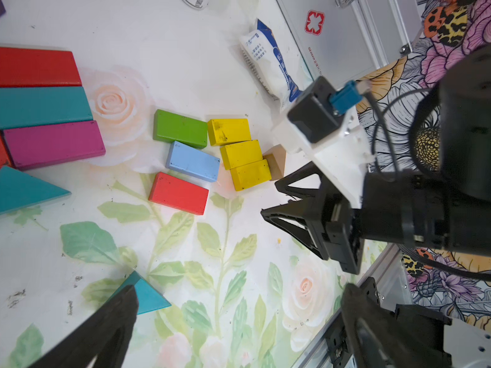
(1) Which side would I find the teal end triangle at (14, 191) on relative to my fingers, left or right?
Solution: left
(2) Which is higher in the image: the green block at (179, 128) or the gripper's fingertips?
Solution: the green block at (179, 128)
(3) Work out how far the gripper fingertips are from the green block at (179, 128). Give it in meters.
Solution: approximately 0.195 m
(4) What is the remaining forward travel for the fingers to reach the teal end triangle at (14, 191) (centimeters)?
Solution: approximately 6.4 cm
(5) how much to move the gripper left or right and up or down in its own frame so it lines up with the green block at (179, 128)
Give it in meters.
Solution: 0.073 m to the left; 0.029 m up
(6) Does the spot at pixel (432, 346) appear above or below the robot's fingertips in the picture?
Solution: below
